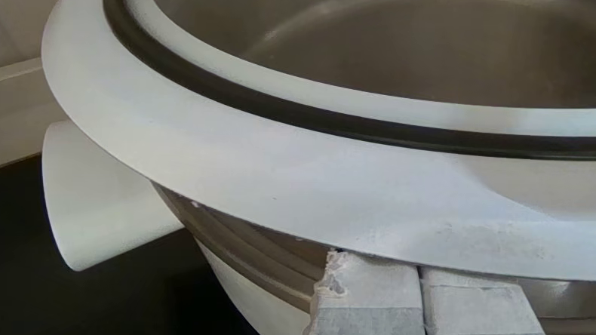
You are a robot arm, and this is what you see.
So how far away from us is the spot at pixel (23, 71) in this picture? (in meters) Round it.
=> 0.38
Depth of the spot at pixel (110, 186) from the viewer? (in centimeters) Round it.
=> 20
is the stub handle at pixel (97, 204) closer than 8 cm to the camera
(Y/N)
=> N
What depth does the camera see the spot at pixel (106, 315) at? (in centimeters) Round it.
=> 27
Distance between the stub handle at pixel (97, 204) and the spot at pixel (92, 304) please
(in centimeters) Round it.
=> 10
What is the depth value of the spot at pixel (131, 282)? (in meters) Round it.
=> 0.28
